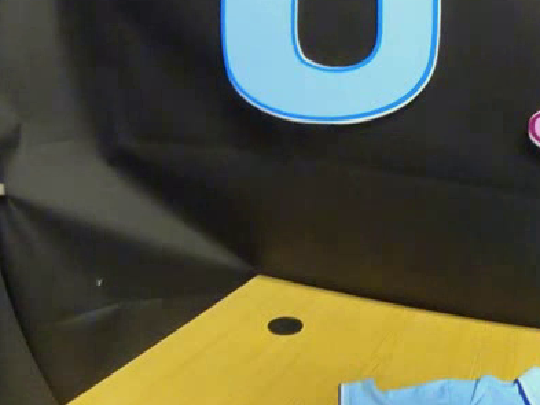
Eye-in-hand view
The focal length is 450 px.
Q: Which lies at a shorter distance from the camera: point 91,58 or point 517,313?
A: point 517,313
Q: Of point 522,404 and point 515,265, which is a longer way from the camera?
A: point 515,265
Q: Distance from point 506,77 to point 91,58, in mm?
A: approximately 648 mm
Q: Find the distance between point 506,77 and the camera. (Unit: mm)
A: approximately 421 mm
